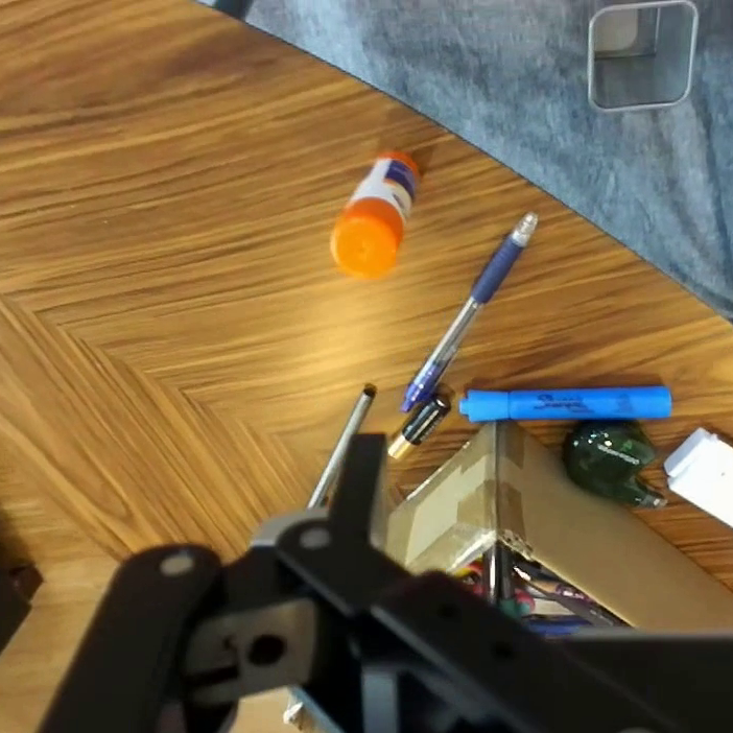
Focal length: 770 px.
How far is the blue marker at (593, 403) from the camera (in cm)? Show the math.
Physical size ≈ 12.0 cm
Opposite edges: (459, 406), (671, 402)
Size in pixels = √((671 − 459)² + (406 − 402)²) = 212 px
Depth = focal length × physical size ÷ size in pixels = 770 × 12.0 ÷ 212 = 43.6 cm
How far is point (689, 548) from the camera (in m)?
0.500
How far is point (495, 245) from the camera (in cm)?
40.4
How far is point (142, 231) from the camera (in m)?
0.412
